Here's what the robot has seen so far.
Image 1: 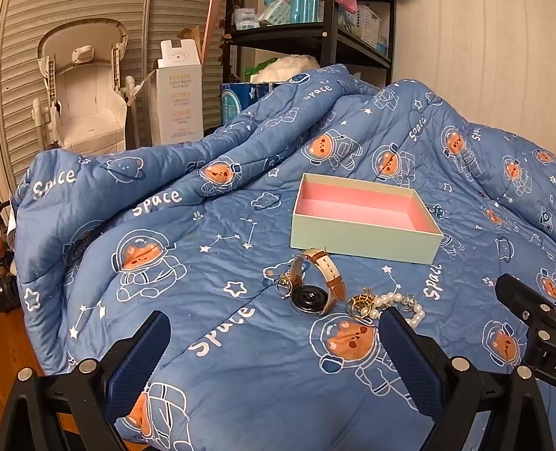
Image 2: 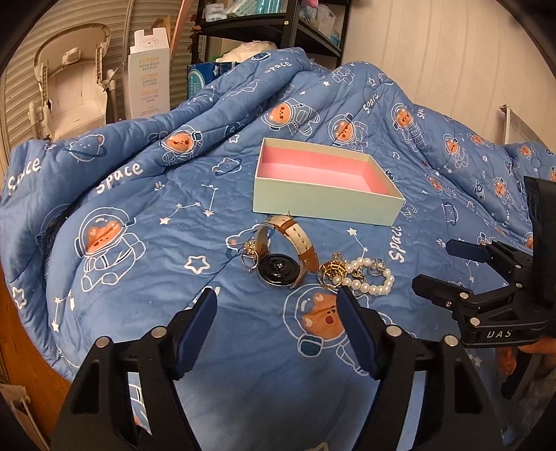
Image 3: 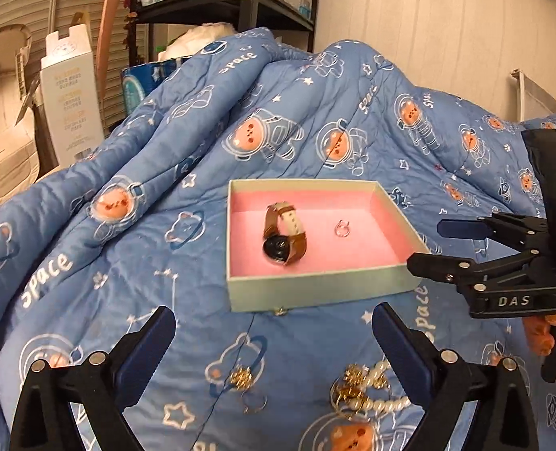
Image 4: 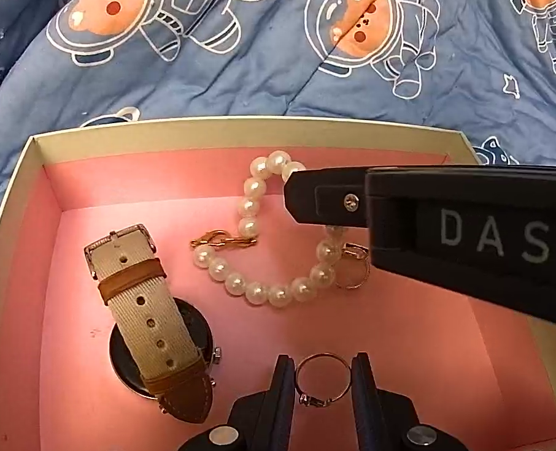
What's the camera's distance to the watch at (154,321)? About 8.8 cm.
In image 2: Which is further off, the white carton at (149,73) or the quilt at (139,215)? The white carton.
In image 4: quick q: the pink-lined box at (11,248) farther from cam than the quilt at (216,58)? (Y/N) N.
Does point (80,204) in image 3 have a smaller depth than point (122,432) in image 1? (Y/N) N.
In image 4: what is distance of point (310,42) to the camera About 20.2 cm.
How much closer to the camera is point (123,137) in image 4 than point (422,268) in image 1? 16.2 cm.
